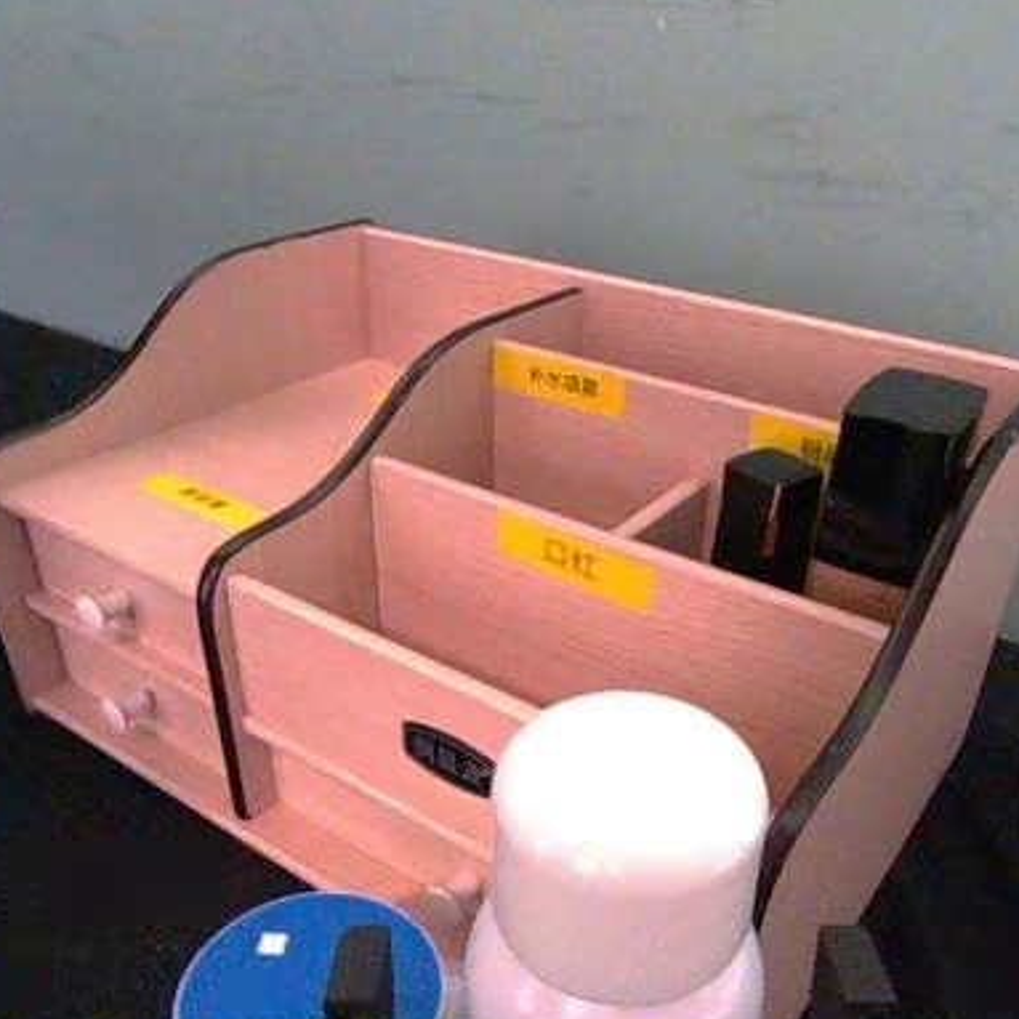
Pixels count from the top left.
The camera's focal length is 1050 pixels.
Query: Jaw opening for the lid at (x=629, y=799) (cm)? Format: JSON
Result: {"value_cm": 3.2}
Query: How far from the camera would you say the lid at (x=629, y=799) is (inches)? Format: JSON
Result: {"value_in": 4.9}
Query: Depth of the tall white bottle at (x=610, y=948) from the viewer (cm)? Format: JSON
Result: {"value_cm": 12.6}
